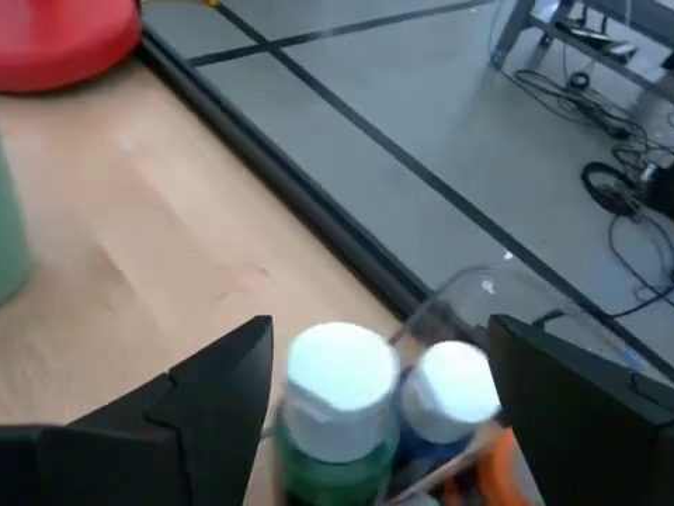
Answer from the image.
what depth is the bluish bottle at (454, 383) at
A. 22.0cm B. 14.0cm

B.

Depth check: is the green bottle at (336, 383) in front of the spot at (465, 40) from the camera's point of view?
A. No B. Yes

B.

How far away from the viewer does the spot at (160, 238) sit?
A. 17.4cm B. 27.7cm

B.

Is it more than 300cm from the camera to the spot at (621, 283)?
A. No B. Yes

A.

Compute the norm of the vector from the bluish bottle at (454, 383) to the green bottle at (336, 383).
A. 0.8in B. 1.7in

B.

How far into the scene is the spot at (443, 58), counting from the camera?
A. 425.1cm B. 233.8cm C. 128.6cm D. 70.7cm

B.

